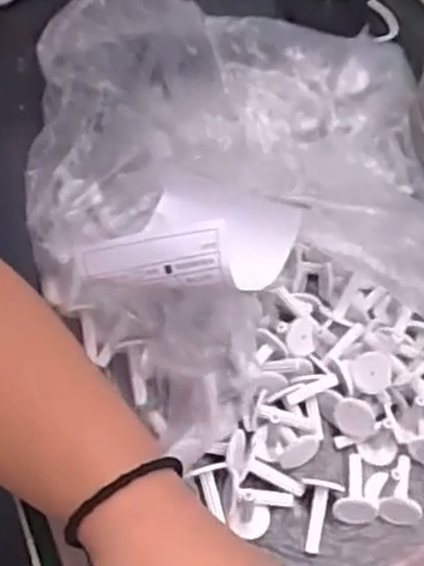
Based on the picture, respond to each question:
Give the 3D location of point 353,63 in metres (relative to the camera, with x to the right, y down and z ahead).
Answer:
(0.087, -0.135, 0.466)

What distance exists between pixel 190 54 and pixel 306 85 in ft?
0.229

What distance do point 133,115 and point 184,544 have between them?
10.74 inches

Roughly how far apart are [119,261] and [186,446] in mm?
92

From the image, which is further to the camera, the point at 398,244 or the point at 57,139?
the point at 57,139

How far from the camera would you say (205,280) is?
0.347 meters

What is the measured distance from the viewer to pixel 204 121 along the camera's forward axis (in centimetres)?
42.5

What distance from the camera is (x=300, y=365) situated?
38.8 cm

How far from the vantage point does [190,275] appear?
348 millimetres

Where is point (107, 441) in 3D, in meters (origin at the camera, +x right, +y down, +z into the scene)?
(-0.045, 0.070, 0.346)

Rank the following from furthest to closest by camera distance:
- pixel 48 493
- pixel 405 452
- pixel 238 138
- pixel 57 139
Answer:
pixel 57 139 → pixel 238 138 → pixel 405 452 → pixel 48 493

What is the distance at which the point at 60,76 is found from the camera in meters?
0.477

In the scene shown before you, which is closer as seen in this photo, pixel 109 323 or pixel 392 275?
pixel 392 275

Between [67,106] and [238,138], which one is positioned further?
[67,106]

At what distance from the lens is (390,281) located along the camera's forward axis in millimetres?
374

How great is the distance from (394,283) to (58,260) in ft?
0.579

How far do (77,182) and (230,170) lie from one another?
0.103 metres

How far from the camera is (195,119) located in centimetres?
44.6

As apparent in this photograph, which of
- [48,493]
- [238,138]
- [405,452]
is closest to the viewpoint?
[48,493]

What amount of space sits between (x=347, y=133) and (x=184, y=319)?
0.149 m

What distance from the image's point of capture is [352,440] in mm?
378

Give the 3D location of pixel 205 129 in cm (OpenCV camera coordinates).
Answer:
(-0.3, -8.4, 42.1)

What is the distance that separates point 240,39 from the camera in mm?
454
